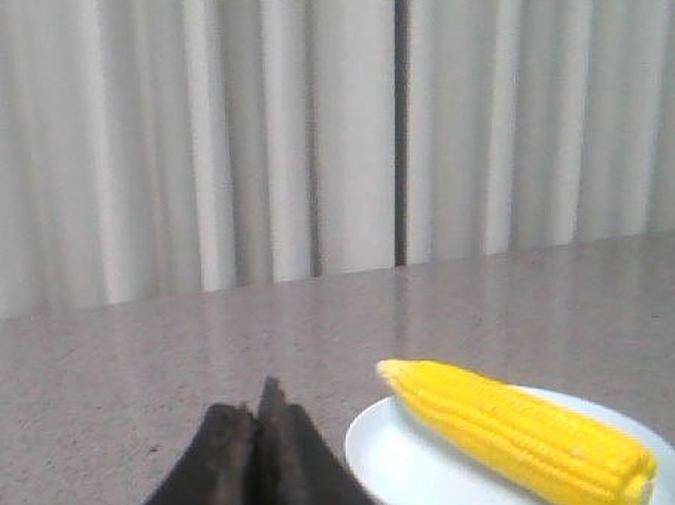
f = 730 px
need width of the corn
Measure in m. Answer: 0.048 meters
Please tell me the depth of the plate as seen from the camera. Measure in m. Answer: 0.406 meters
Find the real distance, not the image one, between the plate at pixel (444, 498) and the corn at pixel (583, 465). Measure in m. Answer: 0.076 meters
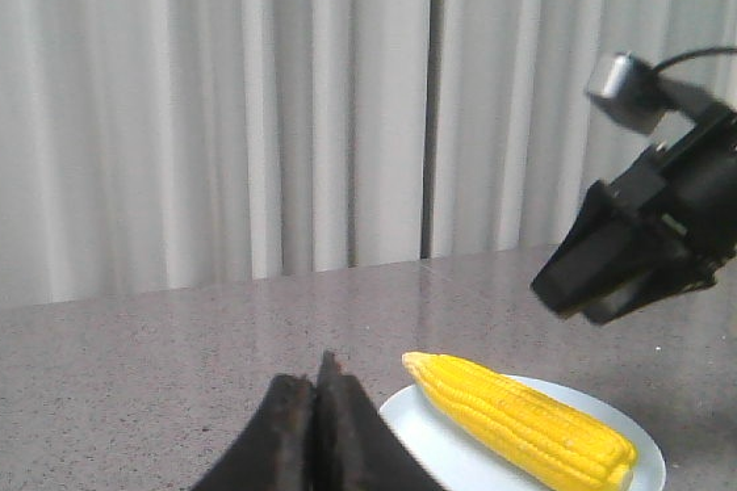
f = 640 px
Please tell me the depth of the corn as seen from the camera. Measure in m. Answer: 0.375 meters
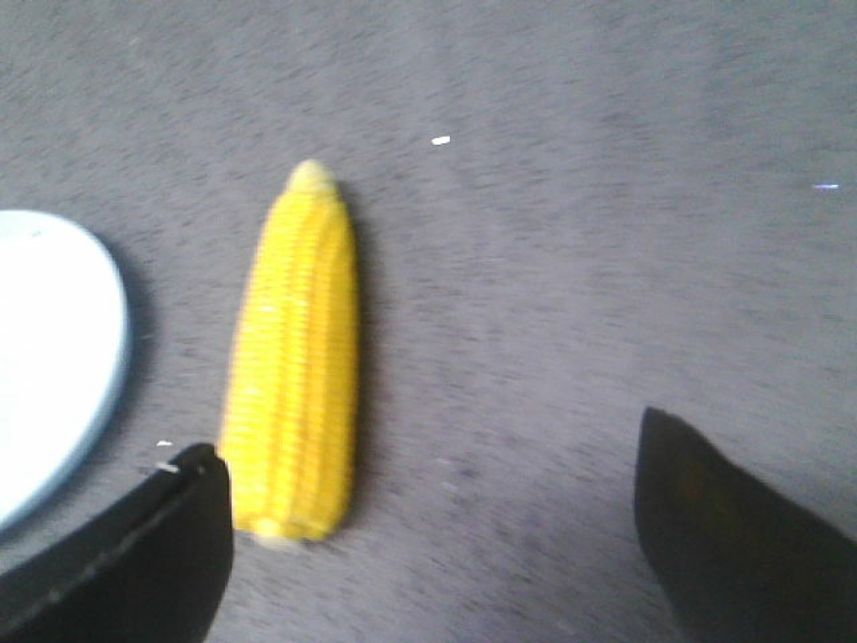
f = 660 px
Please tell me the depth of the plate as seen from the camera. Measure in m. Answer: 0.344 meters
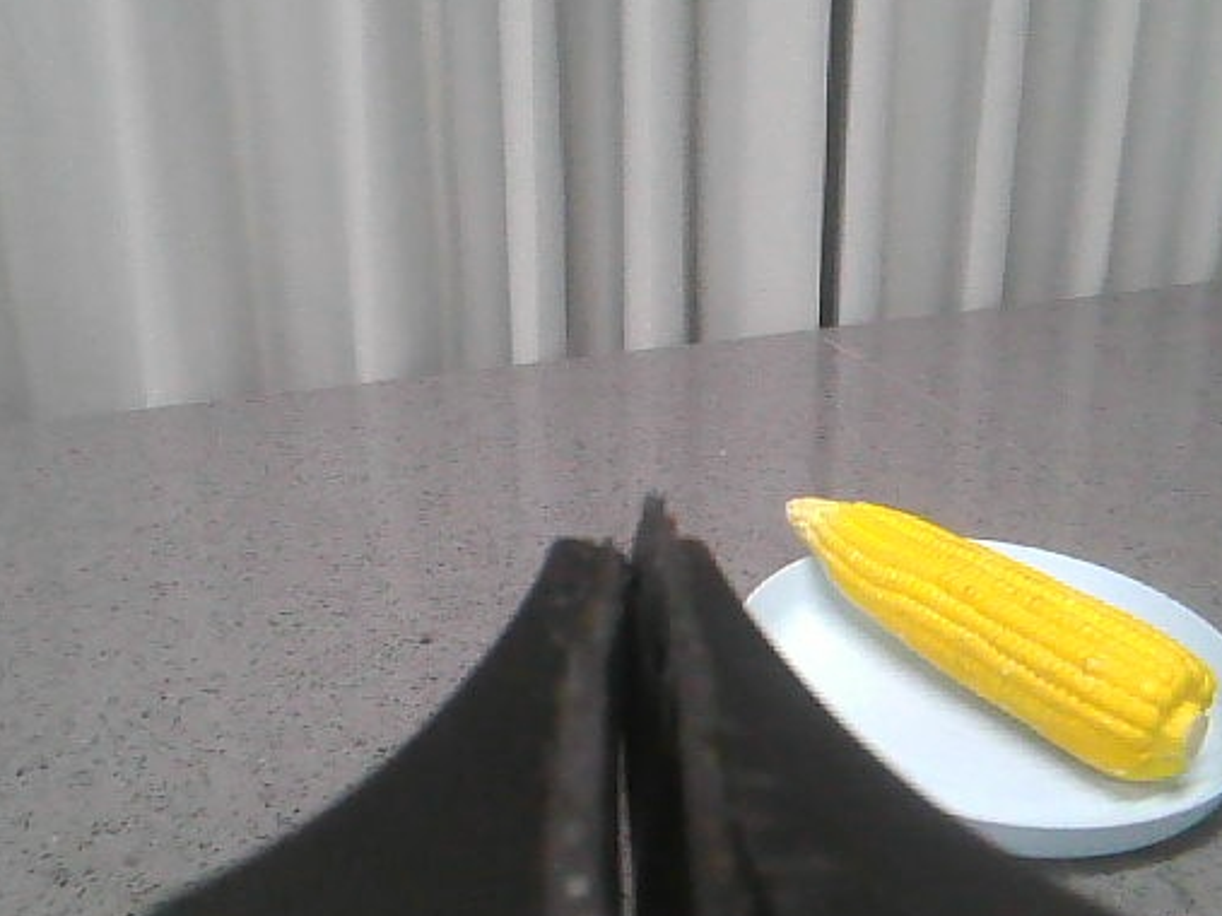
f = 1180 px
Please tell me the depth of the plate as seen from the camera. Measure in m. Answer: 0.406 meters
